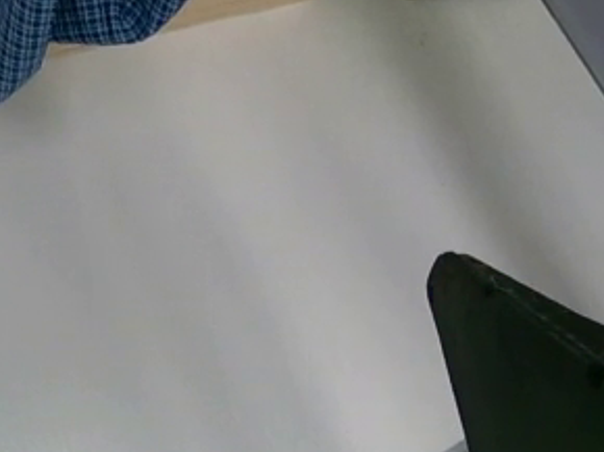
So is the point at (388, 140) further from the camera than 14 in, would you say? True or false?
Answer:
True.
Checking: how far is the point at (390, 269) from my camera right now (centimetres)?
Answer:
60.0 cm.
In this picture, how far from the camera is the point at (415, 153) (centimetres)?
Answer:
65.7 cm.
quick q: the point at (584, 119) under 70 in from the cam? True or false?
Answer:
True.
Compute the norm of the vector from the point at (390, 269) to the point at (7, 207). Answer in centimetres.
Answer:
27.3 cm.
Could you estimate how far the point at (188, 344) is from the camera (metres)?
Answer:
0.503 m.
